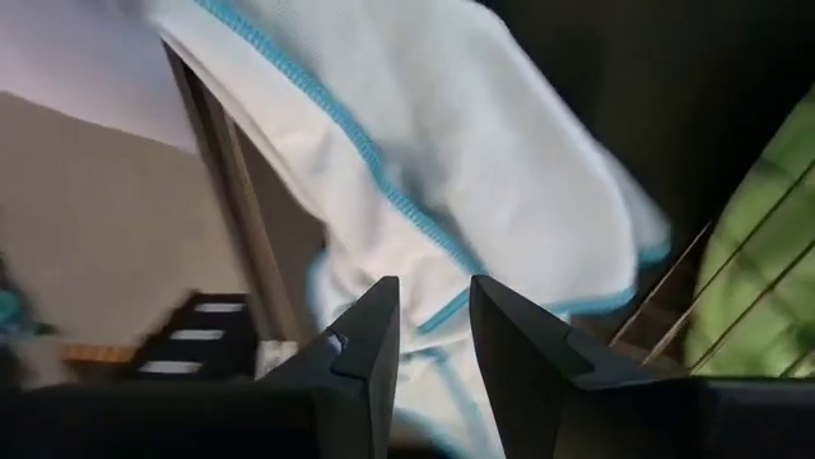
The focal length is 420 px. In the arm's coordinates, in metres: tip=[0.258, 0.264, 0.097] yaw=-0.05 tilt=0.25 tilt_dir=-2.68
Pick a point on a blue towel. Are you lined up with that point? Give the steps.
Blue towel: at (465, 166)
Where the gripper would land: (471, 192)
Offset right in the image ~ -0.002 m
Offset up in the image ~ 0.010 m
Image right, in the arm's axes = (cos(yaw), sin(yaw)) = (cos(-0.05), sin(-0.05)) = (0.999, -0.050)
Image up, in the arm's axes = (-sin(yaw), cos(yaw)) = (0.050, 0.999)
Move = offset right * image right + offset up * image up = -0.002 * (0.999, -0.050) + 0.010 * (0.050, 0.999) = (-0.001, 0.010) m
New position = tip + move = (0.258, 0.264) + (-0.001, 0.010) = (0.257, 0.274) m
Distance to move = sqrt((-0.001)**2 + 0.010**2) = 0.010 m
Lined up (within 0.02 m)? 0.010 < 0.02, so yes
